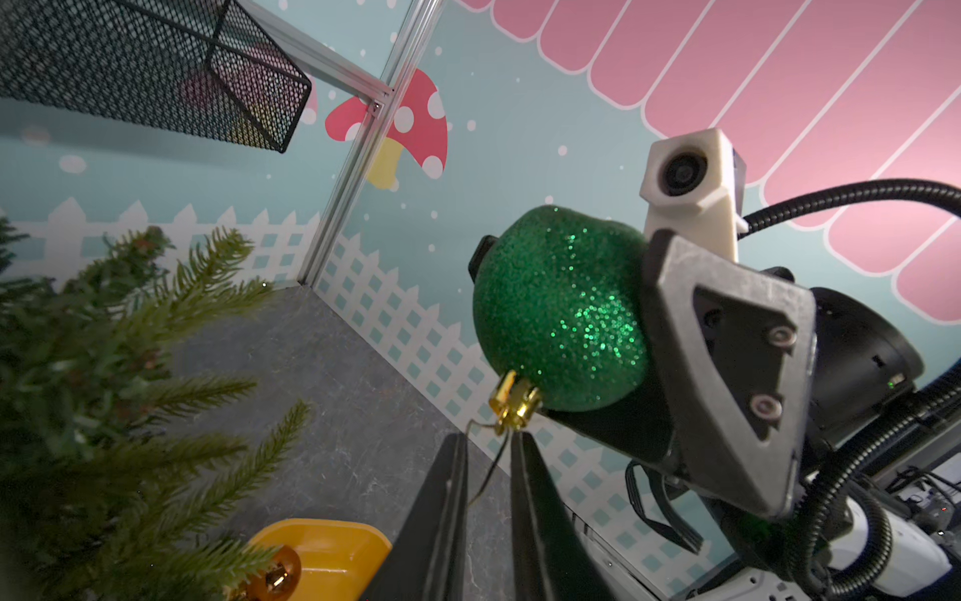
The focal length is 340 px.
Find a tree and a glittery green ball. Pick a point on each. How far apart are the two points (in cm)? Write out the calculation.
Tree: pixel (85, 382), depth: about 9.0 cm
Glittery green ball: pixel (558, 274), depth: about 7.7 cm
Offset across the image: about 12.7 cm
Depth offset = 9.0 - 7.7 = 1.3 cm
Straight-line distance = sqrt(offset across the image^2 + depth offset^2) = sqrt(12.7^2 + 1.3^2) = 12.8 cm
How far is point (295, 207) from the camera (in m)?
0.682
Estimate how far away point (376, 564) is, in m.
0.391
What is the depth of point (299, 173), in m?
0.640
